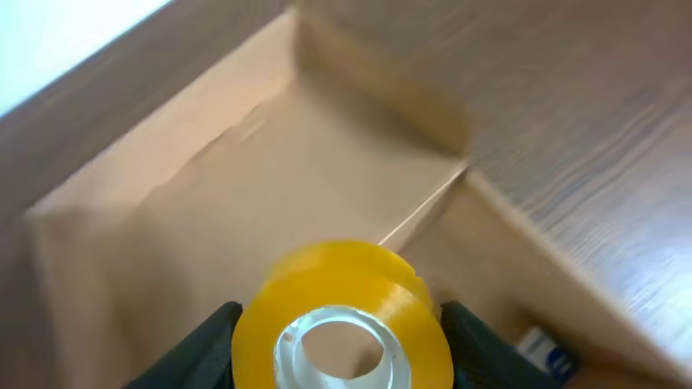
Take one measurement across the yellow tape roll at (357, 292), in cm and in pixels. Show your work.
Actual size ~ 4.5 cm
Edges: (243, 314), (437, 314)
Size in pixels = 437 - 243 = 194 px
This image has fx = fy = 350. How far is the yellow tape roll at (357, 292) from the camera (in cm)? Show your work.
Depth = focal length * actual size / size in pixels = 350 * 4.5 / 194 = 8.1 cm
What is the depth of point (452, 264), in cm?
26.4
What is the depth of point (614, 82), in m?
0.29
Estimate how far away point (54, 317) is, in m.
0.28
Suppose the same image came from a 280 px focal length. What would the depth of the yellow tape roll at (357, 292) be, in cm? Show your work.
Depth = focal length * actual size / size in pixels = 280 * 4.5 / 194 = 6.5 cm
